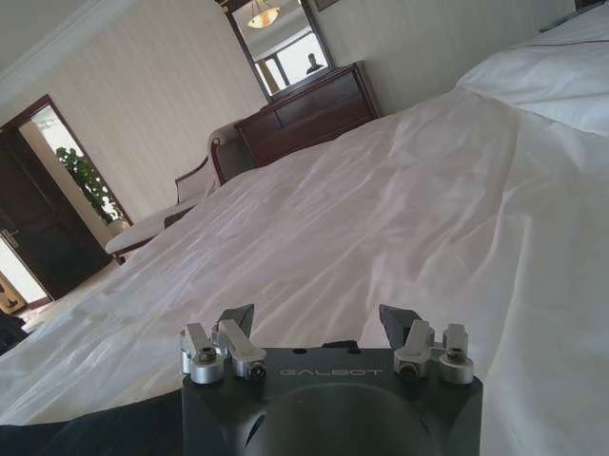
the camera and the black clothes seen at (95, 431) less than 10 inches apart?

No.

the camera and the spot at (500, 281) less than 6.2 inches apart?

No.

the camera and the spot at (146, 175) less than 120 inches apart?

No.

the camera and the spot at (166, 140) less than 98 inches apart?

No.

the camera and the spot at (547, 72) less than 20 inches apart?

No.

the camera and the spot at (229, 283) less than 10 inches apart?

No.

